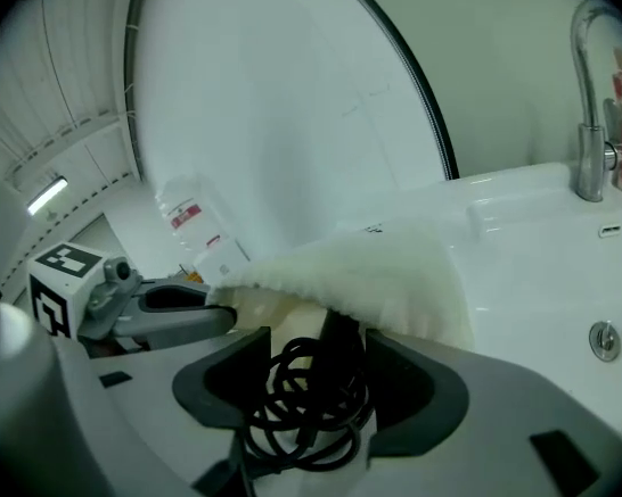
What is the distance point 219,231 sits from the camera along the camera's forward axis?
3.405 feet

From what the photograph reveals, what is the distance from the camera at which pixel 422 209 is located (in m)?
0.285

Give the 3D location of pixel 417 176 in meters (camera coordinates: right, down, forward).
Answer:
(0.208, -0.139, 0.288)

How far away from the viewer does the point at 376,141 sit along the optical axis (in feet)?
0.963

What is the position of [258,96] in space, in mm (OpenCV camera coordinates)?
(-144, -409, 358)

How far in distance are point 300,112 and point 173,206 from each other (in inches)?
37.51

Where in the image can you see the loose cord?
[301,423]

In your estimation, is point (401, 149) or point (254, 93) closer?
point (401, 149)

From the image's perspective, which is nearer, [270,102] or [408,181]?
[408,181]

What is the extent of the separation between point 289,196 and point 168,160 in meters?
1.268

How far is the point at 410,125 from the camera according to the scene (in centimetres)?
23.9

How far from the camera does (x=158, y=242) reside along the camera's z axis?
1.437 m

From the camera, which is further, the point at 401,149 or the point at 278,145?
the point at 278,145

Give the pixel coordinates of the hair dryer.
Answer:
(342,334)

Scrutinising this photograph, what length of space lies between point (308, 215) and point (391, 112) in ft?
1.188

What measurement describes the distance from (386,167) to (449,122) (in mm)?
214

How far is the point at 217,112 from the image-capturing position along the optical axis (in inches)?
18.50

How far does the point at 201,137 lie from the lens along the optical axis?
61.5 cm

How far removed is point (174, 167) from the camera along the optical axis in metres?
1.014
